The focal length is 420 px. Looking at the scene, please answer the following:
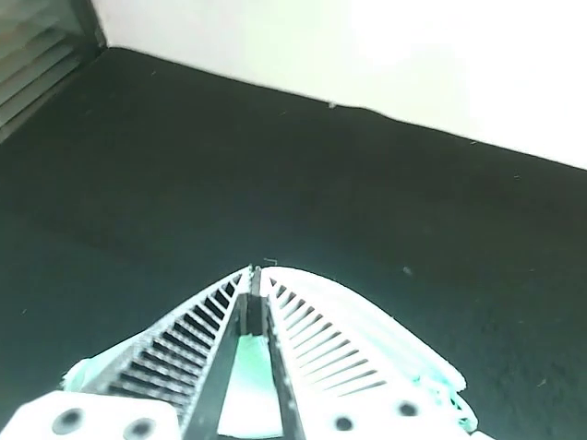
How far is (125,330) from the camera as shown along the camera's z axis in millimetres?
342

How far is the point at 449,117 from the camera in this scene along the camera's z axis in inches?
19.36

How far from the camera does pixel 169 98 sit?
1.556ft

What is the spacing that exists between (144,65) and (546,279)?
0.49 meters

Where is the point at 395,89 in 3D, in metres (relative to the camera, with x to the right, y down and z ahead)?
(0.118, -0.151, 0.490)

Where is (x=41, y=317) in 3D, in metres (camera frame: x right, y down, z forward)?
(-0.206, 0.080, 0.340)

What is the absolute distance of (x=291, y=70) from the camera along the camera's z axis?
1.686ft

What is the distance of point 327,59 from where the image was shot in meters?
0.49

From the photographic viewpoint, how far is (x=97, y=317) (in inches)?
13.55

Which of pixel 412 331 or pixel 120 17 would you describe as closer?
pixel 412 331

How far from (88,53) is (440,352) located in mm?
504

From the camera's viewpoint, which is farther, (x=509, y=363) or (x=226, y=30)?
(x=226, y=30)

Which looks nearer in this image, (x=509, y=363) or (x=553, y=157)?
(x=509, y=363)

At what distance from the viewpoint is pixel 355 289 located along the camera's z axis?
37.4 centimetres

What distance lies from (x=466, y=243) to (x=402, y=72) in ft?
0.65

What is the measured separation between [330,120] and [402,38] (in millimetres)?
111

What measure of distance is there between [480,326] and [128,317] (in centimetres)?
29.8

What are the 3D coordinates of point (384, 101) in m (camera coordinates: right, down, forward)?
(0.109, -0.142, 0.507)

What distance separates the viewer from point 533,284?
0.40 meters

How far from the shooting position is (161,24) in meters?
0.52

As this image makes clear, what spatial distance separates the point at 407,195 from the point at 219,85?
0.25 m
